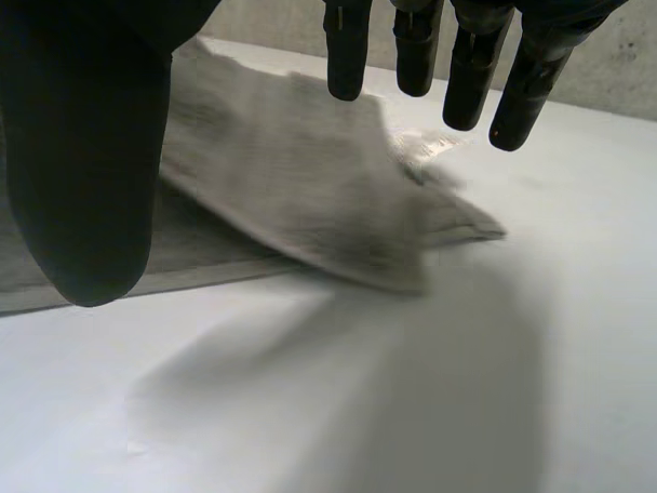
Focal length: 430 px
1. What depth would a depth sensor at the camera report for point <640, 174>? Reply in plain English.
377 mm.
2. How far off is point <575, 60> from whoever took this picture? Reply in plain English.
529 mm.
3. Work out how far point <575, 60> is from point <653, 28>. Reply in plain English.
79 mm or so.
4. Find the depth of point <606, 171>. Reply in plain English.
Somewhere near 378 mm.
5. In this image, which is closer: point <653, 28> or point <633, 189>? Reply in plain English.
It looks like point <633, 189> is nearer.
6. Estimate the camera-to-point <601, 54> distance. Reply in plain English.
I'd estimate 514 mm.
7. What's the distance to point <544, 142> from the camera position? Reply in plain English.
Roughly 420 mm.
